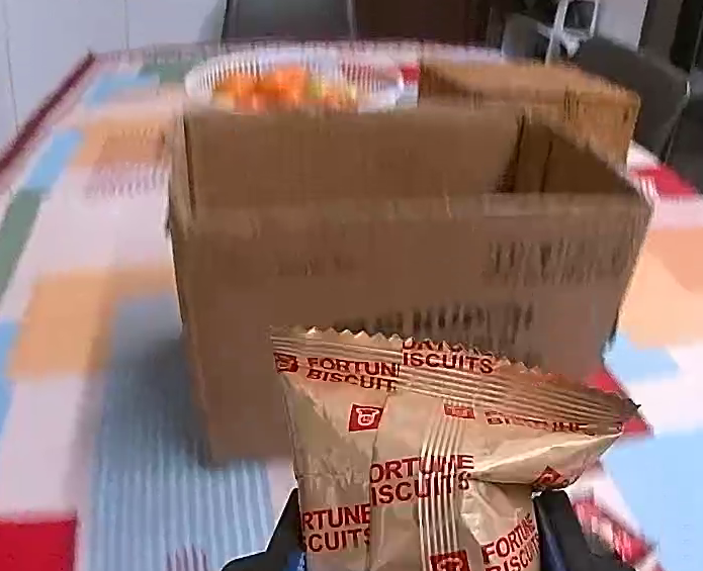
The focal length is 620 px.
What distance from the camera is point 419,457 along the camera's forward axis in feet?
0.319

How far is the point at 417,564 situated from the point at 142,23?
213.0 cm

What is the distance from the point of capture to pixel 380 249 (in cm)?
26.5

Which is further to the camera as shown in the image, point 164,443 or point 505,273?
point 164,443

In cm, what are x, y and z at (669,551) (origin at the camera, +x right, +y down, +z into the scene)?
(17.0, 14.3, 28.3)

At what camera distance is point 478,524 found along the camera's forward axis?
3.64 inches

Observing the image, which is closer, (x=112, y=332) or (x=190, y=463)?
(x=190, y=463)

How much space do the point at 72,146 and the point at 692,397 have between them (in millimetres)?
734

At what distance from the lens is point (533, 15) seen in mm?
2212

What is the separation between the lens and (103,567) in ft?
0.890

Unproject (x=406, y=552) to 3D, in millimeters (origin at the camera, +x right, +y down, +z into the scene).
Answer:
(8, 42, 92)

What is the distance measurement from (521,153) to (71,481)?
0.356 meters

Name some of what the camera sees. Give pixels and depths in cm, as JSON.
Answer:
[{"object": "gold biscuit packet", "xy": [436, 522], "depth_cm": 9.3}]

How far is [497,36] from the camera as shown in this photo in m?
2.424

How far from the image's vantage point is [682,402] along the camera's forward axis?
38.2 cm

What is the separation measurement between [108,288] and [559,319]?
0.340 metres

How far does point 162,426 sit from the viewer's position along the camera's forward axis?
0.353m

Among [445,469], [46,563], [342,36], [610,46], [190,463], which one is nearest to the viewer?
[445,469]
